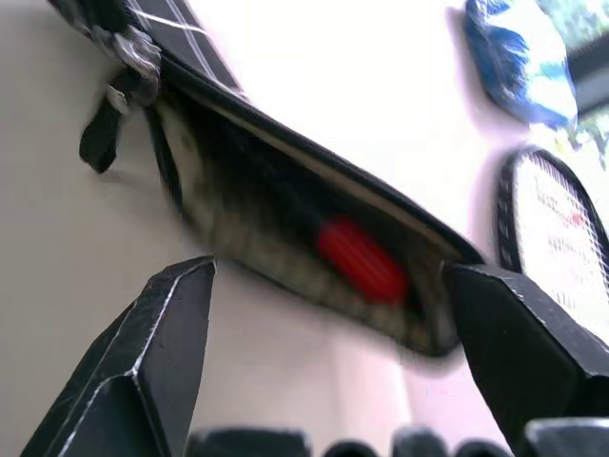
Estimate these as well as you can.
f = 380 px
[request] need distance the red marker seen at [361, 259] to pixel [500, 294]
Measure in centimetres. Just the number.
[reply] 4.9
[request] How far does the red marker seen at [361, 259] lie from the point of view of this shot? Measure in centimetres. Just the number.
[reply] 12.0
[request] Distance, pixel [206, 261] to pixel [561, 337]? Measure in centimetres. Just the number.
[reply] 7.6
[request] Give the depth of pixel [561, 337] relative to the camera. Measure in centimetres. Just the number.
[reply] 6.2
